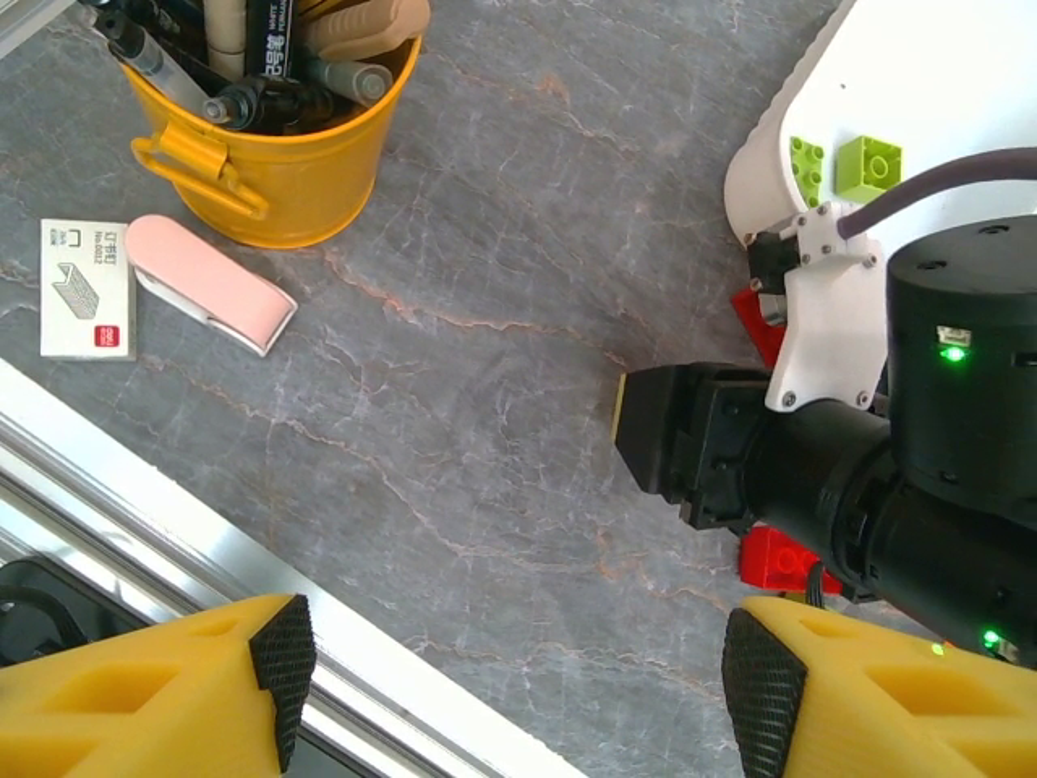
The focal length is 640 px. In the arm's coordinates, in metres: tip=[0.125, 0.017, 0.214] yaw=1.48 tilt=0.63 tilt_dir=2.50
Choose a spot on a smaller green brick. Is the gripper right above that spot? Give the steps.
Smaller green brick: at (866, 162)
Spot straight below the gripper: (359, 502)
Error right in the image: about 0.295 m
Error up in the image: about 0.192 m
Image right, in the arm's axes = (cos(yaw), sin(yaw)) = (cos(1.48), sin(1.48)) = (0.091, 0.996)
Image up, in the arm's axes = (-sin(yaw), cos(yaw)) = (-0.996, 0.091)
Move = error right * image right + error up * image up = 0.295 * (0.091, 0.996) + 0.192 * (-0.996, 0.091) = (-0.164, 0.311) m
Target = tip + move = (0.125, 0.017) + (-0.164, 0.311) = (-0.039, 0.328) m
Distance to move = sqrt((-0.164)^2 + 0.311^2) = 0.352 m
Lined up (within 0.02 m)? 0.352 >= 0.02, so no
